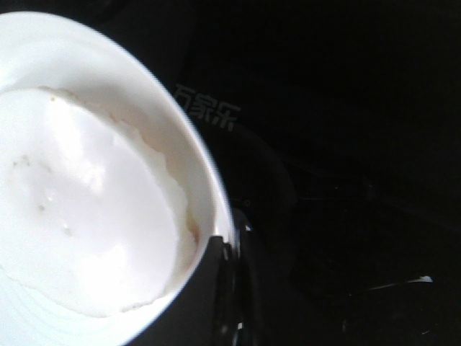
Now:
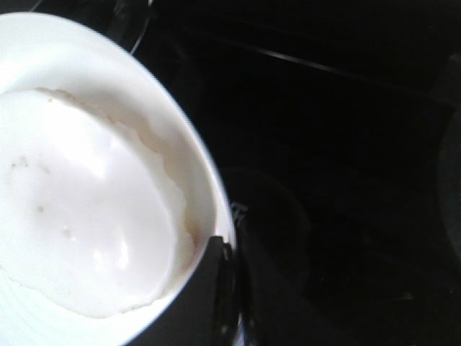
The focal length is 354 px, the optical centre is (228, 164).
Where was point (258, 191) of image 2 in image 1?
[257, 89]
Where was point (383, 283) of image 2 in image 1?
[416, 195]
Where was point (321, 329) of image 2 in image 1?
on the gripper
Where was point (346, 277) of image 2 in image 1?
[368, 189]
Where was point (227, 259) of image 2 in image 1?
on the gripper
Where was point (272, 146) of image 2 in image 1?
[276, 30]
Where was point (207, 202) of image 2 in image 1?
moved
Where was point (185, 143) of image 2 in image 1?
moved
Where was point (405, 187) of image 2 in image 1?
[450, 73]
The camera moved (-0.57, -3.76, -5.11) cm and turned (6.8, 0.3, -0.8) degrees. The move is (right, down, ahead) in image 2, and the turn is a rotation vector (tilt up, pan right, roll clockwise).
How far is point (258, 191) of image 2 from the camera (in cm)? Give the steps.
In image 1: (257, 89)
Lens distortion: small
Corrected for the turn = (257, 89) rotated by (-6.8, -0.3, 0.8) degrees = (255, 132)
Parallax in y = 132 − 191 = -59 px
Pixels from centre = 132 − 164 = -32 px
Depth = (focal length × move down − pixels from centre × move ahead) / parallax = (354 × (-3.76) − (-32) × (-5.11)) / (-59) = (-1331.04 − 163.52) / (-59) = -1494.56 / (-59) = 25.3 cm
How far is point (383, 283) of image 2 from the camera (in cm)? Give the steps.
In image 1: (416, 195)
Lens distortion: small
Corrected for the turn = (416, 195) rotated by (-6.8, -0.3, 0.8) degrees = (416, 241)
Parallax in y = 241 − 283 = -42 px
Pixels from centre = 241 − 164 = 77 px
Depth = (focal length × move down − pixels from centre × move ahead) / parallax = (354 × (-3.76) − 77 × (-5.11)) / (-42) = (-1331.04 − (-393.47)) / (-42) = -937.57 / (-42) = 22.3 cm
